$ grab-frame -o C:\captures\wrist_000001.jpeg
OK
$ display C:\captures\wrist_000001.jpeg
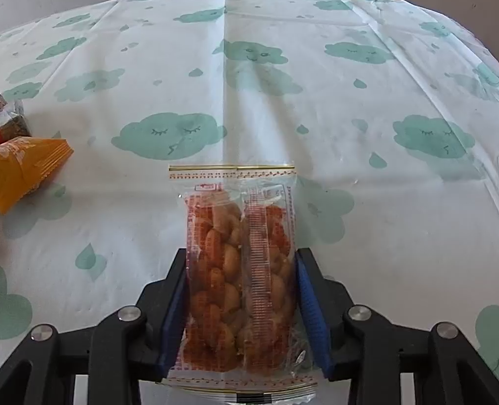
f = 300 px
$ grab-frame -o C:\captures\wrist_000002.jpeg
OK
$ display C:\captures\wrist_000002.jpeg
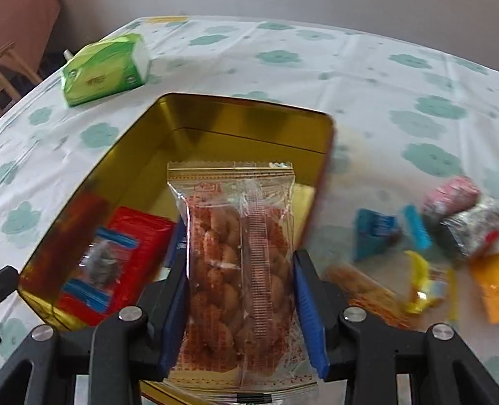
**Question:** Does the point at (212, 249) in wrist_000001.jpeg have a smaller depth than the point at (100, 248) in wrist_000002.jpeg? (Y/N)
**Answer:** Y.

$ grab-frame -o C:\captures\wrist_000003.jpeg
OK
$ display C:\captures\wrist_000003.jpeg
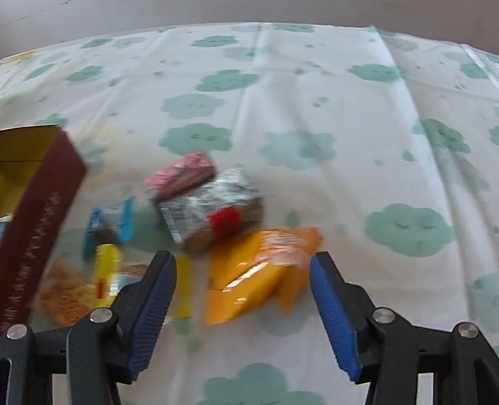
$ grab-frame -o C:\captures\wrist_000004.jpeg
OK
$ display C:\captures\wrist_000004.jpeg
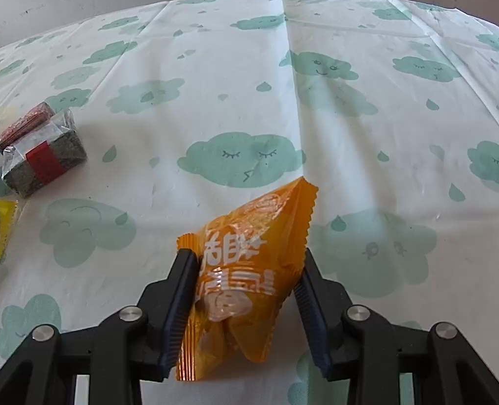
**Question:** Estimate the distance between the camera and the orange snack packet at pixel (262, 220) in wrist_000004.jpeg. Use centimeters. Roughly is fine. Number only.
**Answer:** 10

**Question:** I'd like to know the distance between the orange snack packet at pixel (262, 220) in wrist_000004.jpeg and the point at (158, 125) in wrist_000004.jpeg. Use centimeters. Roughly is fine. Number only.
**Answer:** 13

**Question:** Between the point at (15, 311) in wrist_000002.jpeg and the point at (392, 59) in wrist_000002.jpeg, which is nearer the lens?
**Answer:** point at (15, 311) in wrist_000002.jpeg

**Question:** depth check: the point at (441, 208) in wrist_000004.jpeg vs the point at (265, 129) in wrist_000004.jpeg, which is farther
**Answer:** point at (265, 129) in wrist_000004.jpeg

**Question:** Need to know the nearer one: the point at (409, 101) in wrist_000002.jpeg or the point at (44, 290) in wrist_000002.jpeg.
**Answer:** point at (44, 290) in wrist_000002.jpeg

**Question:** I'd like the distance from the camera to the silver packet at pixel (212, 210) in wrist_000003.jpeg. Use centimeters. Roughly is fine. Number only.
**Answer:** 19

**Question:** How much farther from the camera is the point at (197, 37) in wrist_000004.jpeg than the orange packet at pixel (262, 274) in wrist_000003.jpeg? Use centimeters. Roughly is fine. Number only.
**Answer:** 13

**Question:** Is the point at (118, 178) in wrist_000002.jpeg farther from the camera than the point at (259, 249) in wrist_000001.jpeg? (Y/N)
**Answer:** Y.

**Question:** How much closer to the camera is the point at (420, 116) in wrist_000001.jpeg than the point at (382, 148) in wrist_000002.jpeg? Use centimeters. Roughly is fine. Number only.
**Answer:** 8

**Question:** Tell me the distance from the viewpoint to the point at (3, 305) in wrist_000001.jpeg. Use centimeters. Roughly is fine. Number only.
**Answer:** 11

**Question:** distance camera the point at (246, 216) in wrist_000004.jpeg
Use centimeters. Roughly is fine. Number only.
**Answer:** 10

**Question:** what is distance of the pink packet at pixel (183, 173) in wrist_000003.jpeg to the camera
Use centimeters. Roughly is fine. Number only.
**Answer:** 20

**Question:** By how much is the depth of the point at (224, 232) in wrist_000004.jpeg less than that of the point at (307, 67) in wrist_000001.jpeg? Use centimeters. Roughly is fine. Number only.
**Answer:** 13

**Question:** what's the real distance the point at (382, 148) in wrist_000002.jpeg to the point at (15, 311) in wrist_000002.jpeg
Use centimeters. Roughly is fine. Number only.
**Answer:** 39

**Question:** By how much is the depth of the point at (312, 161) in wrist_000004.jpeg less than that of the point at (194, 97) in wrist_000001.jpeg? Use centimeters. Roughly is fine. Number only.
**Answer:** 4

